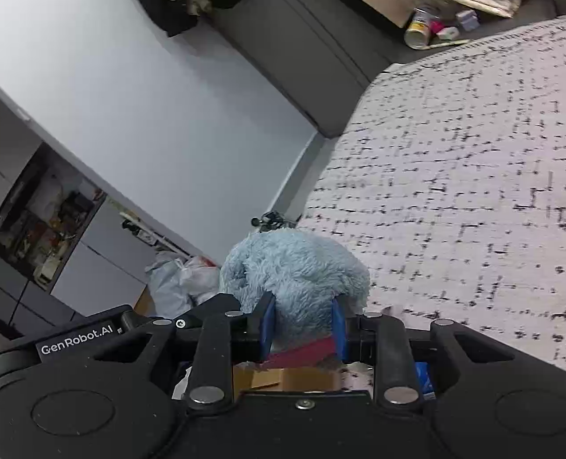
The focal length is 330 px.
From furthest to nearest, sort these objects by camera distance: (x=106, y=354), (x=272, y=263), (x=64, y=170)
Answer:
(x=64, y=170), (x=272, y=263), (x=106, y=354)

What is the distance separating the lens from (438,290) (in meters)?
0.308

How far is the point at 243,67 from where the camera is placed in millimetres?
1520

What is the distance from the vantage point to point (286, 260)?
138mm

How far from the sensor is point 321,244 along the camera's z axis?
0.144 meters

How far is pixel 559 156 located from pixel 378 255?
9.98 inches

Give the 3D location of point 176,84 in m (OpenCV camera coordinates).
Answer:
(-0.491, -0.649, 1.338)

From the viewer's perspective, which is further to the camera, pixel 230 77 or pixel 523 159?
pixel 230 77

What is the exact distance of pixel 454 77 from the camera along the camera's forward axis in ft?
1.544

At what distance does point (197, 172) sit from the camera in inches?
55.96

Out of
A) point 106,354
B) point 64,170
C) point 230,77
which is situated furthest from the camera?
point 64,170

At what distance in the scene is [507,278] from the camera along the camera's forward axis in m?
0.248

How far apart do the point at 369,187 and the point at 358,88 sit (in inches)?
42.75

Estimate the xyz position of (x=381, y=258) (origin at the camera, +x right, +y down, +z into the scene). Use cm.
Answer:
(12.2, 3.7, 39.6)

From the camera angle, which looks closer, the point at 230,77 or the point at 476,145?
the point at 476,145

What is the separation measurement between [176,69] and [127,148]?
42.9 centimetres

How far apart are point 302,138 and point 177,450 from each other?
177.1cm

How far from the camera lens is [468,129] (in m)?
0.390

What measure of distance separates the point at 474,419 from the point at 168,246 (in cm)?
168.5

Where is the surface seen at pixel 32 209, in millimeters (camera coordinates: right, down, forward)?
(-2149, -153, 2223)

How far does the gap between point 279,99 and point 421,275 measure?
59.69 inches

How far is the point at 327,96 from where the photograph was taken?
152.8 cm

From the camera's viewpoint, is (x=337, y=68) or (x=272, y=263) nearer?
(x=272, y=263)
